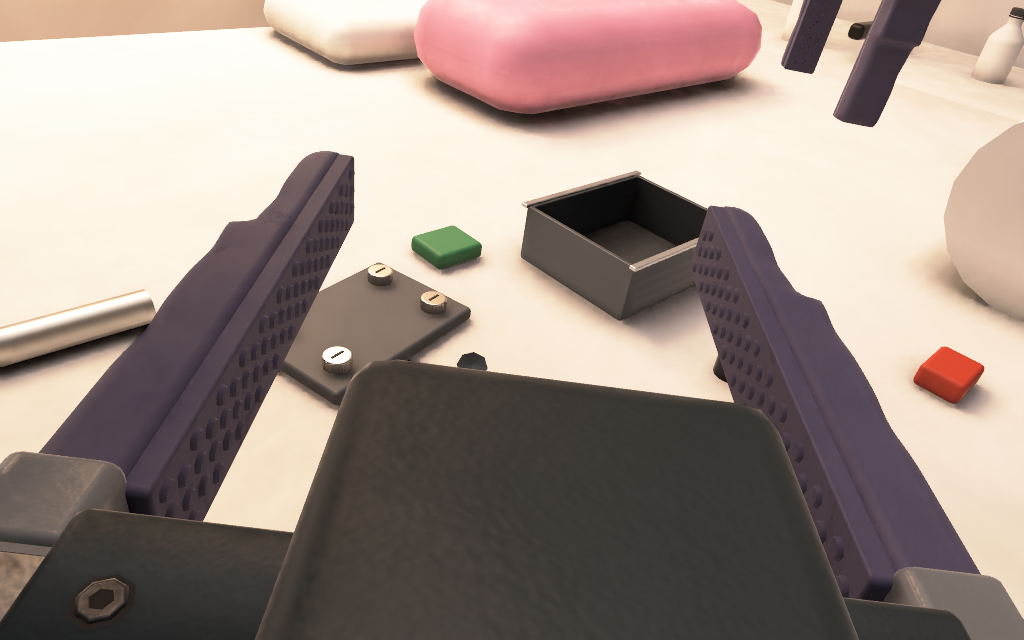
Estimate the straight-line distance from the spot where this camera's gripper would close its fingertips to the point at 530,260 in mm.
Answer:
418

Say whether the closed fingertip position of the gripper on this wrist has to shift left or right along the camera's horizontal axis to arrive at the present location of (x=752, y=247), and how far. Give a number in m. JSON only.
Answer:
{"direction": "right", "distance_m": 0.046}

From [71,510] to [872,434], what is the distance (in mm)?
100

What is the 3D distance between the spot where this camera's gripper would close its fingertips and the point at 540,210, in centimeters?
41.2

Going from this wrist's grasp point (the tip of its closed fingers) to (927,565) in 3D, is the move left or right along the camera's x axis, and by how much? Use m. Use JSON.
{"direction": "right", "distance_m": 0.044}

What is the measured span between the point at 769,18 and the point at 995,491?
156.1cm

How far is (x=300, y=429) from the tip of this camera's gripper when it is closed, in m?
0.277

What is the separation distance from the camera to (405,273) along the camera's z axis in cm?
54.9

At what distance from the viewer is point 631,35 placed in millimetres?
905

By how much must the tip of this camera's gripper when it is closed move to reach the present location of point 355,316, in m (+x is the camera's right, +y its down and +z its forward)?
(-0.109, 0.023, 0.311)

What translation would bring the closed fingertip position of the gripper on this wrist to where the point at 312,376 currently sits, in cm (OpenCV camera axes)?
(-12.2, 5.8, 25.6)

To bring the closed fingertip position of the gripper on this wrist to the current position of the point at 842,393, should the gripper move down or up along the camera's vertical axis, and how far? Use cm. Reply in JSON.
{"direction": "down", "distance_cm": 3.6}

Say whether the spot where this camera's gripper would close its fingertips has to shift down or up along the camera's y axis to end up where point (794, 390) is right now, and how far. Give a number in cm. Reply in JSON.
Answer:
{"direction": "down", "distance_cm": 3.6}

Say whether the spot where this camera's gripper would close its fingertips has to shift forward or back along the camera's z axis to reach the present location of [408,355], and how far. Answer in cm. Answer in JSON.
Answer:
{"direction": "forward", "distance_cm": 29.2}

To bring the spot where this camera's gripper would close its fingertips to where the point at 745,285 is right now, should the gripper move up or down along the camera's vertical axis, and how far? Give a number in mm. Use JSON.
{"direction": "down", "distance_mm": 19}

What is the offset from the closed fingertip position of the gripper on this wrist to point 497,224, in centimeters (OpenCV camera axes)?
(-1.7, -6.0, 47.1)

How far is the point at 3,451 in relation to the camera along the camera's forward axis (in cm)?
36.0

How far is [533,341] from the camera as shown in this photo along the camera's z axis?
1.631 ft

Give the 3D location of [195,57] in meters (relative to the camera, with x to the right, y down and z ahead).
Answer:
(-0.406, -0.337, 0.916)

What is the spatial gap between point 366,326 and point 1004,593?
1.376 ft
